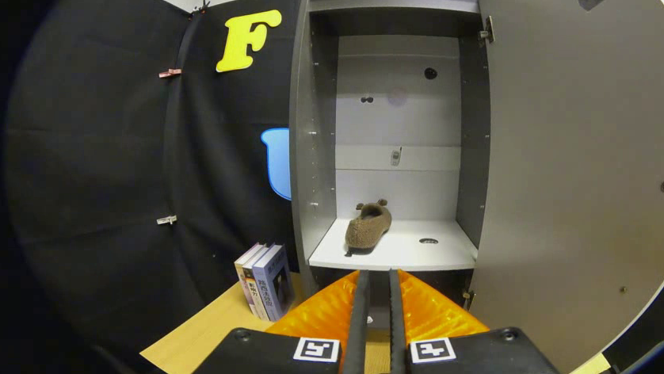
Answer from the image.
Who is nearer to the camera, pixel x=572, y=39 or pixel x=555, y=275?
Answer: Pixel x=572, y=39 is the nearer one.
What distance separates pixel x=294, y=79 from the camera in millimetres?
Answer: 429 millimetres from the camera.
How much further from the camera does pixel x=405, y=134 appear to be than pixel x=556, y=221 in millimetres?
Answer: Estimated 461 millimetres.
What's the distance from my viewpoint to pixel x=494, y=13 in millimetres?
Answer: Estimated at 282 millimetres.
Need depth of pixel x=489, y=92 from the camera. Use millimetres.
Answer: Pixel x=489, y=92 sits about 393 millimetres away.
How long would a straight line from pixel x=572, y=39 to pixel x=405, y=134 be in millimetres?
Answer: Around 537 millimetres.
